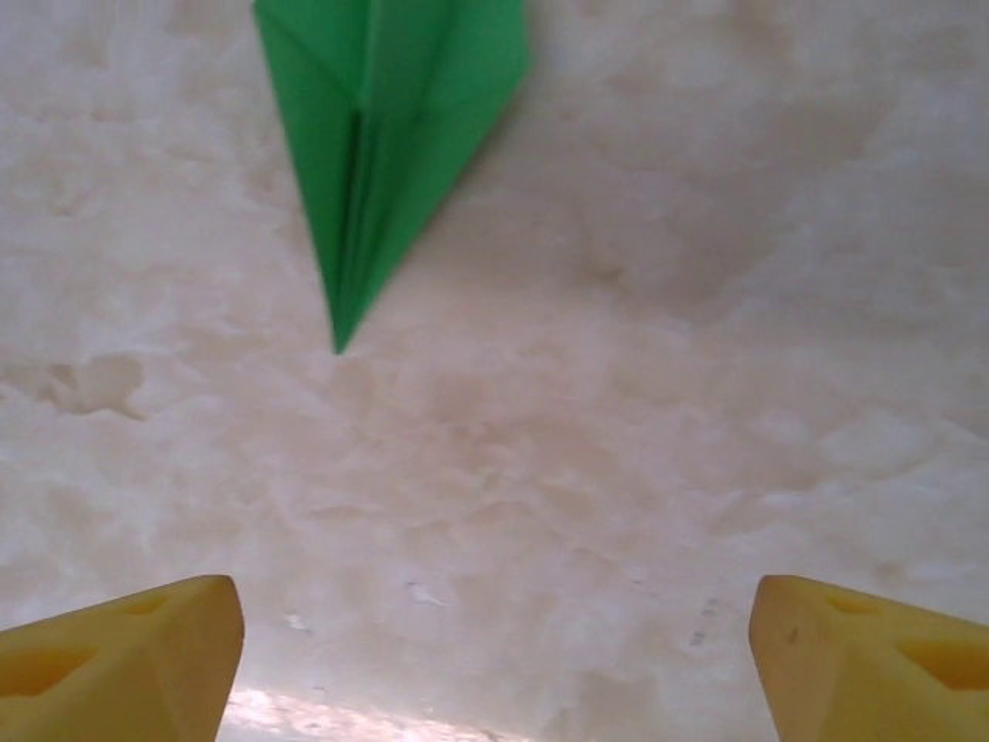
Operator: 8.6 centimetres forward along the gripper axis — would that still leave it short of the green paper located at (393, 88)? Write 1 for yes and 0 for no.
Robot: 1
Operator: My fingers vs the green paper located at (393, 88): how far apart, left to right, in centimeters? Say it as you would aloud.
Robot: Four centimetres to the left.
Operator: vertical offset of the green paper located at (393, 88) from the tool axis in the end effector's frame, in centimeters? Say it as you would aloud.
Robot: Seven centimetres up.
